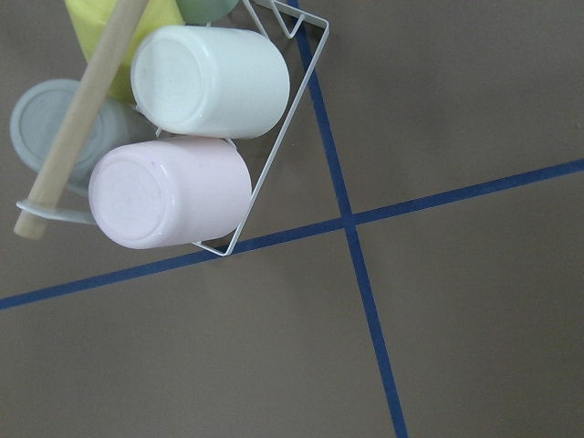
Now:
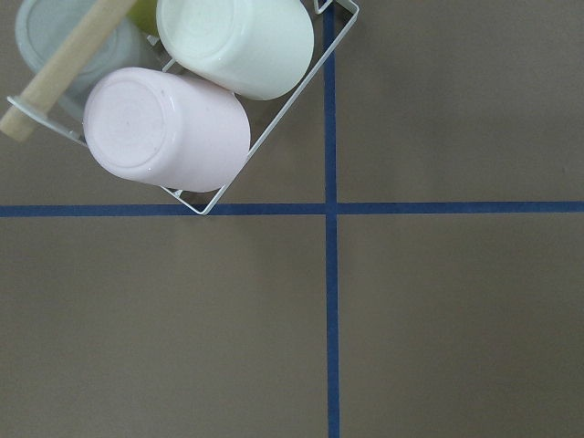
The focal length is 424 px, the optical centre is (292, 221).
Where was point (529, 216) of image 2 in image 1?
[552, 181]
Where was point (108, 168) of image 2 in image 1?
[122, 243]
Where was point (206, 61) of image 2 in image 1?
[188, 122]
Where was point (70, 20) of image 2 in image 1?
[57, 117]
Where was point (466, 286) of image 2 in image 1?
[503, 267]
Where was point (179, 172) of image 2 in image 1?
[187, 230]
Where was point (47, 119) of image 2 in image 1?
[57, 213]
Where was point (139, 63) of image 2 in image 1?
[129, 137]
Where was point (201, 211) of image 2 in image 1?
[224, 252]
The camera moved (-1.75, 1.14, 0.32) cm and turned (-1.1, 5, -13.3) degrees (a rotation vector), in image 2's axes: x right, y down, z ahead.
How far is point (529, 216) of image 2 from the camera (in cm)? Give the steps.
Same point in image 1: (552, 181)
Lens distortion: small
With the camera's turn undone = (552, 181) rotated by (1.1, -5, 13.3) degrees = (507, 229)
Parallax in x = 507 - 529 = -22 px
Pixels from centre = 507 - 292 = 215 px
Depth = (focal length * move right - pixels from centre * move ahead) / parallax = (424 * (-1.75) - 215 * 0.32) / (-22) = (-742 - 68.8) / (-22) = -810.8 / (-22) = 36.9 cm
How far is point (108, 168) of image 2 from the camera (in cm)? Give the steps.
Same point in image 1: (122, 243)
Lens distortion: small
With the camera's turn undone = (122, 243) rotated by (1.1, -5, 13.3) degrees = (78, 190)
Parallax in x = 78 - 108 = -30 px
Pixels from centre = 78 - 292 = -214 px
Depth = (focal length * move right - pixels from centre * move ahead) / parallax = (424 * (-1.75) - (-214) * 0.32) / (-30) = (-742 - (-68.48)) / (-30) = -673.52 / (-30) = 22.5 cm
